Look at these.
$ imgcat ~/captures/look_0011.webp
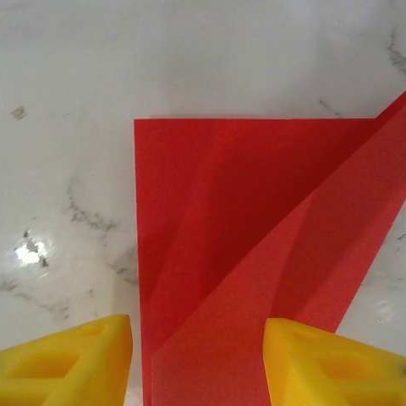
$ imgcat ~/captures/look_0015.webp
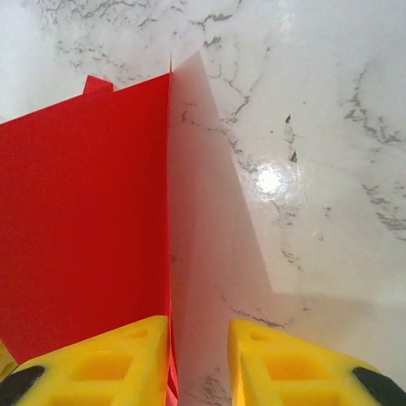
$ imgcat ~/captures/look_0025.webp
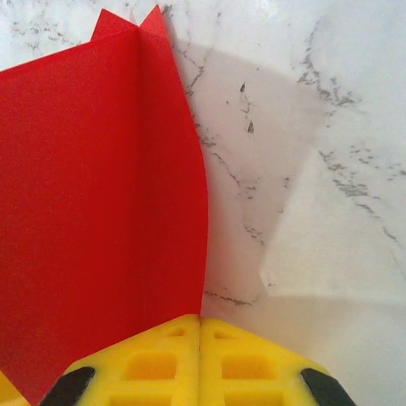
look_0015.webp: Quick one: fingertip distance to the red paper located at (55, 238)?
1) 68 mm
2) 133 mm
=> 1
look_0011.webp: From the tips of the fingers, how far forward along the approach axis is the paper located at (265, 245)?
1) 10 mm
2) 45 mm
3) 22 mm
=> 1
